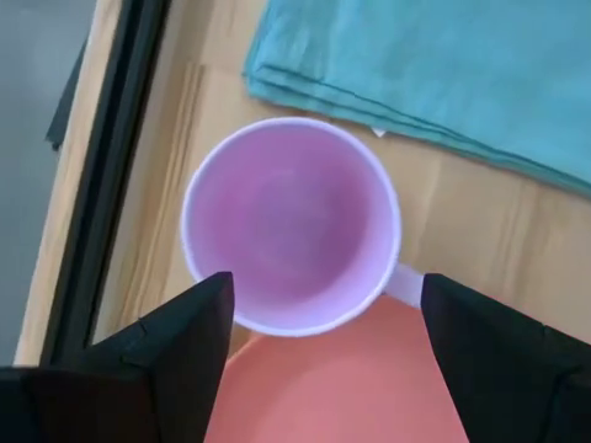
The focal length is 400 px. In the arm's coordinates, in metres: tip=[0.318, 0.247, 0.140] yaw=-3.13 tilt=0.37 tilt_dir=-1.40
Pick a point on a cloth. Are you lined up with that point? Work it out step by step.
Cloth: pixel (518, 80)
Spot straight below the gripper: (329, 261)
Offset right in the picture ≈ 0.113 m
Offset up in the picture ≈ 0.107 m
Picture right, in the arm's axes = (cos(yaw), sin(yaw)) = (cos(-3.13), sin(-3.13)) = (-1.000, -0.012)
Picture up, in the arm's axes = (-sin(yaw), cos(yaw)) = (0.012, -1.000)
Move = offset right * picture right + offset up * picture up = 0.113 * (-1.000, -0.012) + 0.107 * (0.012, -1.000) = (-0.112, -0.108) m
Goal = tip + move = (0.318, 0.247) + (-0.112, -0.108) = (0.206, 0.139) m
Distance to move = sqrt((-0.112)^2 + (-0.108)^2) = 0.156 m
Lined up (within 0.02 m)? 0.156 >= 0.02, so no
